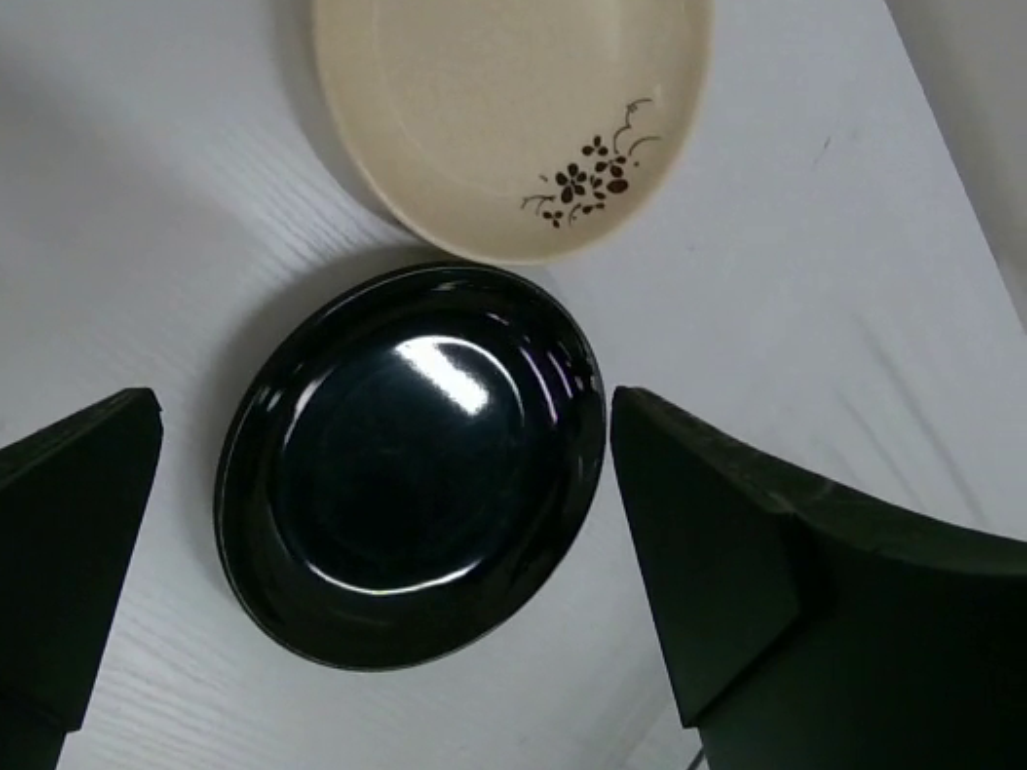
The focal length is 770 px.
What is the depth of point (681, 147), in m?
0.279
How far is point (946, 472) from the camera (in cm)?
45.2
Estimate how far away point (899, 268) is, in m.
0.385
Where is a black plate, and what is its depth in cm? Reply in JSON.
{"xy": [410, 470], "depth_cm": 27.0}
